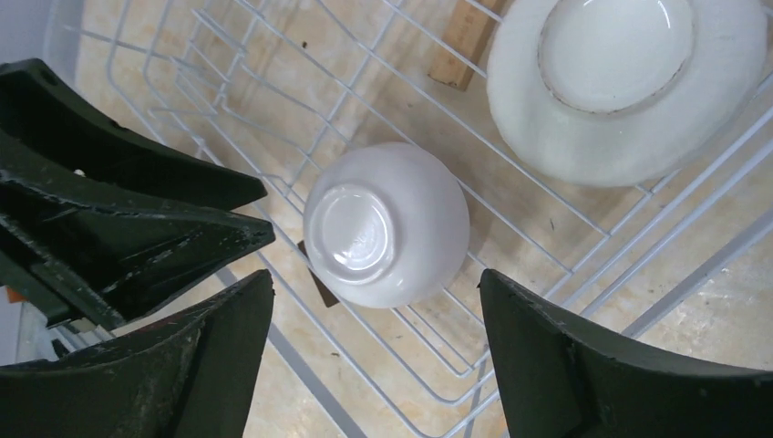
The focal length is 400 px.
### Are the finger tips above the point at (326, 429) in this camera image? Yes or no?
Yes.

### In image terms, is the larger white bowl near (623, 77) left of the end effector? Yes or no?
No.

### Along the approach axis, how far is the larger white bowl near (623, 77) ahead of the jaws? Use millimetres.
About 58 millimetres along the axis.

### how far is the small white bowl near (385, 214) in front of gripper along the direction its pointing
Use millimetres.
Something like 60 millimetres.

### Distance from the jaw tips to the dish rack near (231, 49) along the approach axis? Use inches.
I'd say 10.9 inches.

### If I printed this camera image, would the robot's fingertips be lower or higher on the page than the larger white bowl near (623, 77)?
The robot's fingertips are lower in the camera image.

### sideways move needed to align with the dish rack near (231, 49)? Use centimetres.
It's 13.9 centimetres to the left.

